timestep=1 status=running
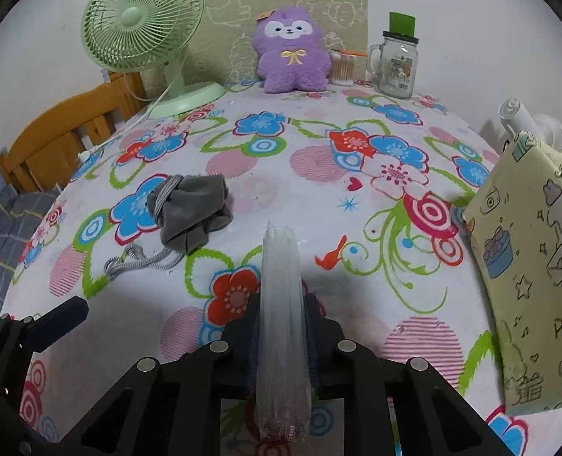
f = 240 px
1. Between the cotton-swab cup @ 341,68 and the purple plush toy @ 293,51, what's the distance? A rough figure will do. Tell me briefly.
Roughly 12 centimetres.
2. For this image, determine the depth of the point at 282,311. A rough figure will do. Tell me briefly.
Looks like 10 centimetres.
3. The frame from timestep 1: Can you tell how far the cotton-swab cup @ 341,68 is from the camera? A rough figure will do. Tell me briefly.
The camera is 40 centimetres from the cotton-swab cup @ 341,68.
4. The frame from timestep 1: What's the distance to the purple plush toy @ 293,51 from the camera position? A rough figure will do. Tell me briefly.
Depth: 34 centimetres.
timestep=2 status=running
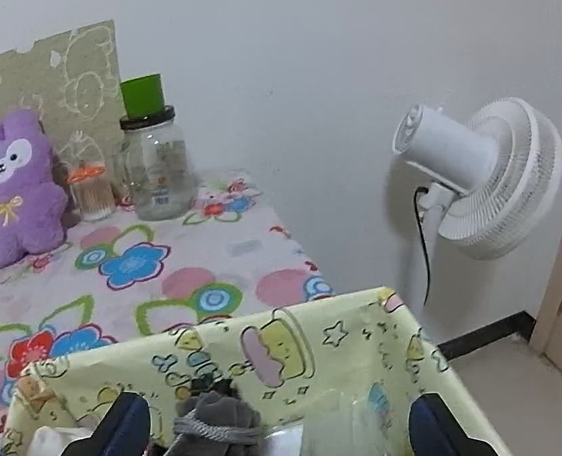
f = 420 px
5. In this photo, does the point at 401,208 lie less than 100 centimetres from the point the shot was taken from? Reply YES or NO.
YES
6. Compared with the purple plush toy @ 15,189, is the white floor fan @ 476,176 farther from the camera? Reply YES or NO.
YES
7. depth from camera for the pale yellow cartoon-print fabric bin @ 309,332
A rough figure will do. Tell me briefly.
Approximately 20 centimetres.
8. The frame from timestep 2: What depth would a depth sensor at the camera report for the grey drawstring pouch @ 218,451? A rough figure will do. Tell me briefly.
15 centimetres or so.
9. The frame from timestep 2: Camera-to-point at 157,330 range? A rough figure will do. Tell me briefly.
It's about 34 centimetres away.
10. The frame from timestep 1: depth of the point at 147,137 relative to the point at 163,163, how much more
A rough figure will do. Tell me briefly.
7 centimetres.
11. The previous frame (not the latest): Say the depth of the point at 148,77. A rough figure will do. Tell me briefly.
About 45 centimetres.
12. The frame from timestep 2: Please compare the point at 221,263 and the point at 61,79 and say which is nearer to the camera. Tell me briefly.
The point at 221,263, by the look of it.
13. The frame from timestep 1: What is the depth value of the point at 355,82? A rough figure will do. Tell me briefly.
I'd estimate 45 centimetres.
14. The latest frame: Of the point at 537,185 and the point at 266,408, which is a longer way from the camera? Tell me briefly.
The more distant is the point at 537,185.
